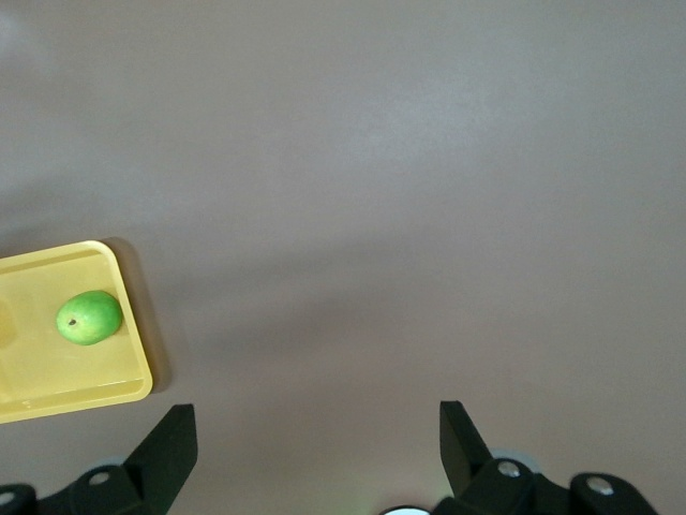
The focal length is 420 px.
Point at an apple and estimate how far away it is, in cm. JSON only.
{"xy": [89, 317], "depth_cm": 59.5}
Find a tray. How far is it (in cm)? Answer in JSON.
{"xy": [50, 376], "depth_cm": 69.3}
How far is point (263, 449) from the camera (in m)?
0.693
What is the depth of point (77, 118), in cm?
61.5
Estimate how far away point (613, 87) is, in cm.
55.0
